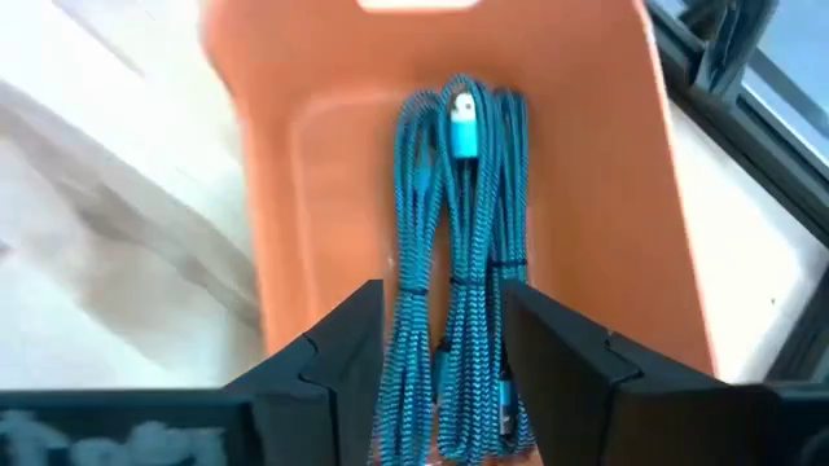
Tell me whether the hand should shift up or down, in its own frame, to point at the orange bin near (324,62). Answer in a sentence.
In the gripper's frame, the vertical direction toward the orange bin near (324,62) is up.
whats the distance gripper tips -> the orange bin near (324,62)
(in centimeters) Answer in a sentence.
The orange bin near (324,62) is located 12.3 cm from the end effector's fingertips.
